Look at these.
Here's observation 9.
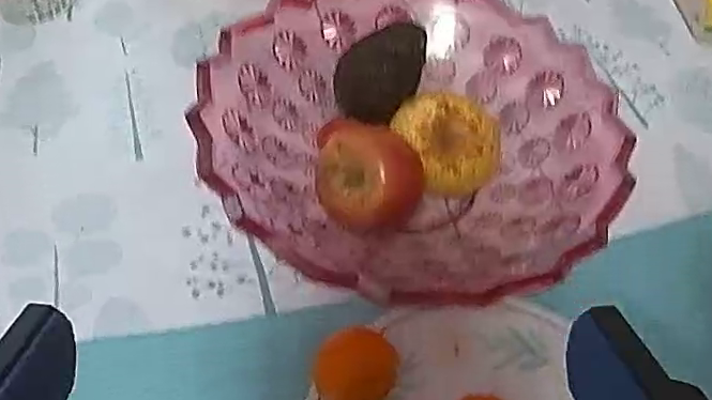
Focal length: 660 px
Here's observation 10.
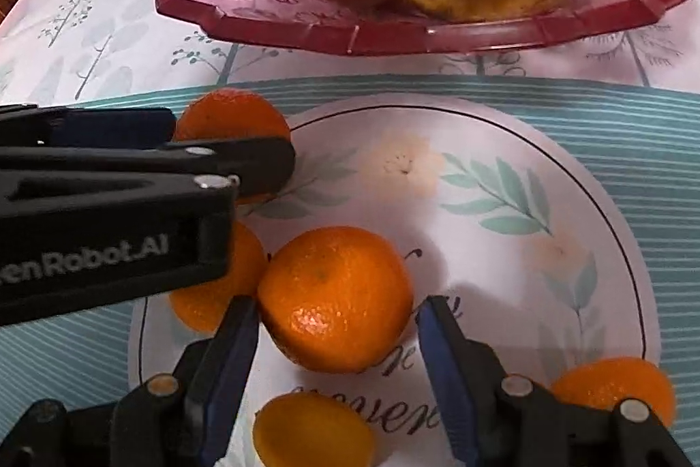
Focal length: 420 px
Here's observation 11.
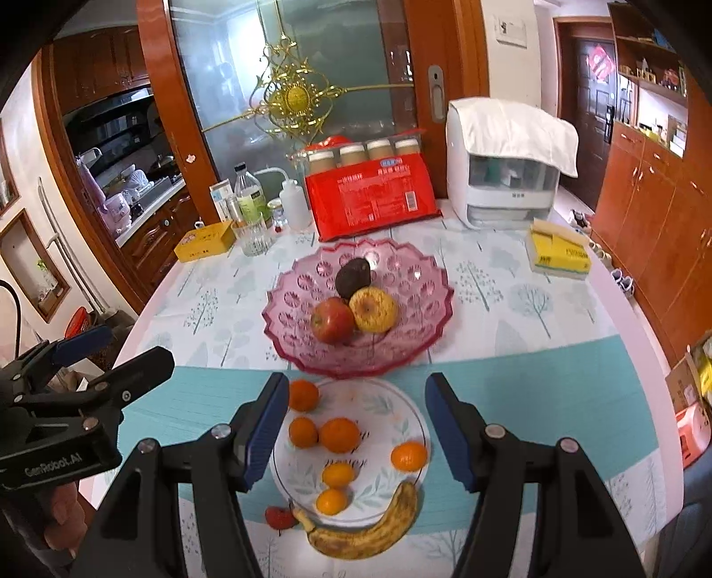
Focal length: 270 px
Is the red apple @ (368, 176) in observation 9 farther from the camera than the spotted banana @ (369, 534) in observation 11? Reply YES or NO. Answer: YES
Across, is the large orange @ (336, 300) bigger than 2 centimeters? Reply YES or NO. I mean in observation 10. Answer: YES
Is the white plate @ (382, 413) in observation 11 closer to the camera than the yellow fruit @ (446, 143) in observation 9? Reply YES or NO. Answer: YES
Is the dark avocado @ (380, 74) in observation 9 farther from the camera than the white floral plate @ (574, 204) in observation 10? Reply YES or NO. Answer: YES
